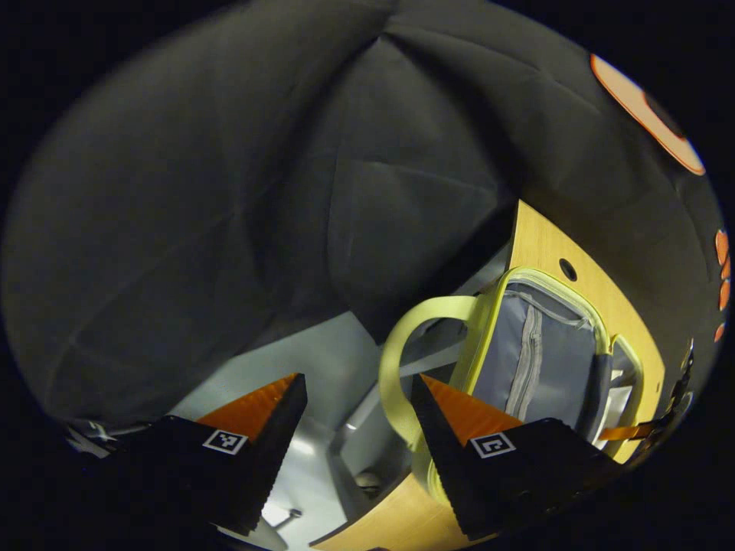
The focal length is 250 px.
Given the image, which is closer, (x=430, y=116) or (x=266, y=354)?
(x=430, y=116)

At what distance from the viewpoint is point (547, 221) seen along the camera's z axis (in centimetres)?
44.7

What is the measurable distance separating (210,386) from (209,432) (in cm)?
98.4

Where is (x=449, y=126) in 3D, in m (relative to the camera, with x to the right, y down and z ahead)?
(0.155, -0.319, 0.363)

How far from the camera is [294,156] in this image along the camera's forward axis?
0.37m

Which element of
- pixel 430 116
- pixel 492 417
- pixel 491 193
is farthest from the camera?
pixel 491 193

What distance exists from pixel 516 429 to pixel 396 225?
1.807 feet

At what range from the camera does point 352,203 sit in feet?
1.71

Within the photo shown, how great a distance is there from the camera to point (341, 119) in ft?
1.14

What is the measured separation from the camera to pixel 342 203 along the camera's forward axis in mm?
520

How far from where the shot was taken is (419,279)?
73.8cm

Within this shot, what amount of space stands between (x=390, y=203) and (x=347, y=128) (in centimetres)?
21.5

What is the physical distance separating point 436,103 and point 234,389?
1.16m

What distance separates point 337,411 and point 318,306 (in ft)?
1.63

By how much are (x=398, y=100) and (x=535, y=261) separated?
414mm

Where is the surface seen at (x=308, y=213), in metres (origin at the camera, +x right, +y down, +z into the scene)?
(-0.129, -0.155, 0.508)

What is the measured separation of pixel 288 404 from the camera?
0.10 metres

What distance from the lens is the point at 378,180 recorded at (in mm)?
475

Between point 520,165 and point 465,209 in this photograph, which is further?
point 465,209

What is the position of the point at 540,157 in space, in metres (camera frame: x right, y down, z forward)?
(0.326, -0.254, 0.322)

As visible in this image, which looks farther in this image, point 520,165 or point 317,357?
point 317,357

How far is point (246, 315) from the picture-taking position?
62.7 cm

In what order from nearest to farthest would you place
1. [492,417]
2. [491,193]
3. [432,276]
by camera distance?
[492,417] → [491,193] → [432,276]
